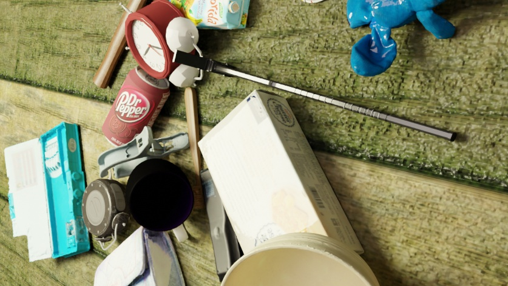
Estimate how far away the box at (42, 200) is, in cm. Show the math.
Edges: (51, 129), (67, 257)
Physical span across the view ≈ 23.2 cm
Span in pixels = √((67 − 51)² + (257 − 129)²) = 129 px
Focal length ≈ 560 px
Distance from the camera = focal length × physical span / span in pixels = 560 × 23.2 / 129 = 100.7 cm
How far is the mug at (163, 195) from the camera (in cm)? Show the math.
Edges: (159, 158), (159, 231)
Physical span across the view ≈ 9.8 cm
Span in pixels = 231 − 158 = 73 px
Distance from the camera = focal length × physical span / span in pixels = 560 × 9.8 / 73 = 75.2 cm
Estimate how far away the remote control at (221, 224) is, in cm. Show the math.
Edges: (204, 169), (222, 280)
Physical span across the view ≈ 14.3 cm
Span in pixels = √((222 − 204)² + (280 − 169)²) = 112 px
Distance from the camera = focal length × physical span / span in pixels = 560 × 14.3 / 112 = 71.5 cm
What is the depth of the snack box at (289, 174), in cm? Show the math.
Edges: (276, 95), (358, 253)
Physical span across the view ≈ 19.6 cm
Span in pixels = √((358 − 276)² + (253 − 95)²) = 178 px
Distance from the camera = focal length × physical span / span in pixels = 560 × 19.6 / 178 = 61.7 cm
